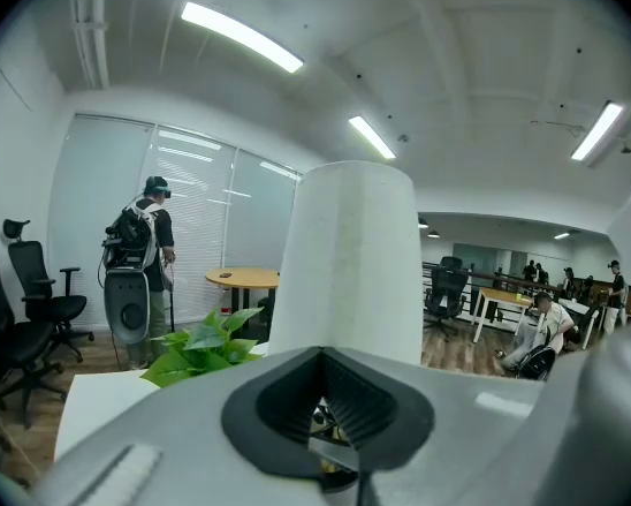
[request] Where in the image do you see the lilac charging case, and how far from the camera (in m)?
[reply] I can't answer that: there isn't a lilac charging case in the photo.
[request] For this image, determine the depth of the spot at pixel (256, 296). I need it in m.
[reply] Roughly 2.27 m.
